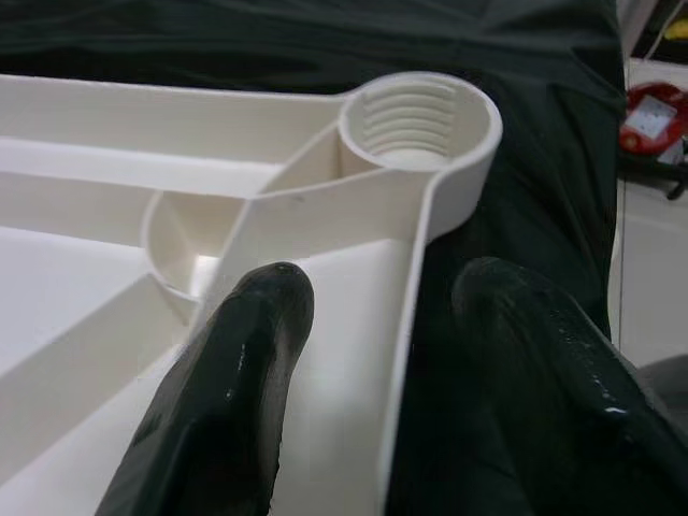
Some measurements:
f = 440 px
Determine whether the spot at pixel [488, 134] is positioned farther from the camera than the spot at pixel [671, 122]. no
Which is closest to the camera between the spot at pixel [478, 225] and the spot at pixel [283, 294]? The spot at pixel [283, 294], it seems.
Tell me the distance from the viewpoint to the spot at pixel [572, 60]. It's 20.4 cm away.
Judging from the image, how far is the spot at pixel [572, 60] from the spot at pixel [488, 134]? Estimated: 10.2 cm.
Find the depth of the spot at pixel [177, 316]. Approximately 12.7 cm.
